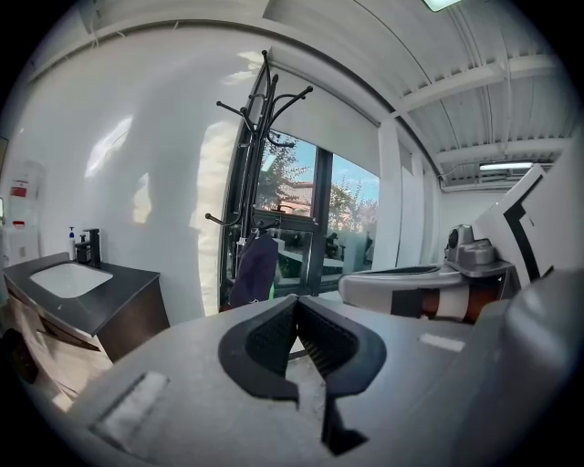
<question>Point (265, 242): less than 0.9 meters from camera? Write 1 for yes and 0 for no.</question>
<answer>1</answer>
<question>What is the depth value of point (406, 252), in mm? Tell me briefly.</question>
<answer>The distance between the lens and point (406, 252) is 1897 millimeters.</answer>
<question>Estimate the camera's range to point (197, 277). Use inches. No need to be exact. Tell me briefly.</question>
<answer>The estimated depth of point (197, 277) from the camera is 23 inches.</answer>
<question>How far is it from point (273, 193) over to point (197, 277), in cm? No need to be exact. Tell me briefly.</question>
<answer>Going straight from point (273, 193) to point (197, 277) covers 75 centimeters.</answer>
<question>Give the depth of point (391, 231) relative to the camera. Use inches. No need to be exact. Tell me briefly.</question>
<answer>Point (391, 231) is at a depth of 56 inches.</answer>
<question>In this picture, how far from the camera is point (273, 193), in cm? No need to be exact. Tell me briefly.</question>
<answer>The z-distance from the camera to point (273, 193) is 103 centimeters.</answer>
